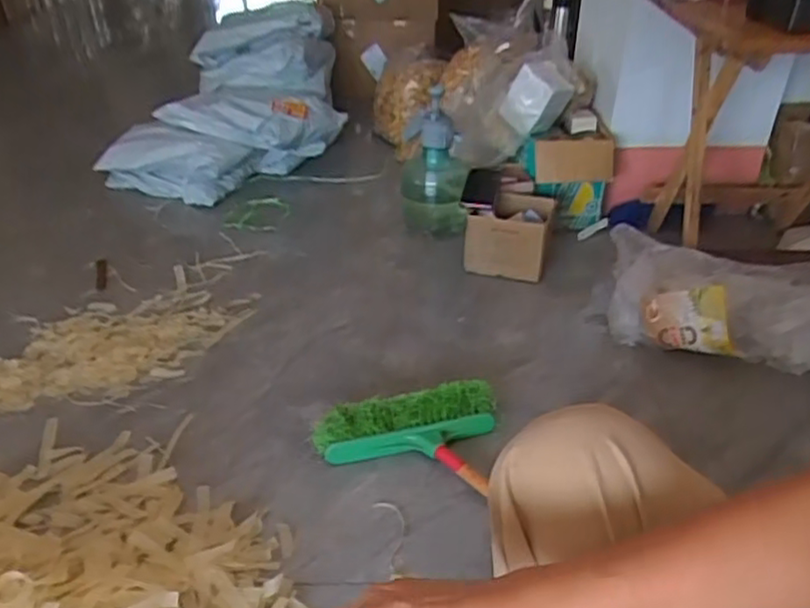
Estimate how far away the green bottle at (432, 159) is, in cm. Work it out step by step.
Endpoints: (440, 84), (429, 233)
Actual size ~ 35.8 cm
Size in pixels = sqrt((440 - 429)**2 + (233 - 84)**2) = 149 px
Focal length ~ 690 px
Depth = focal length * actual size / size in pixels = 690 * 35.8 / 149 = 165.8 cm
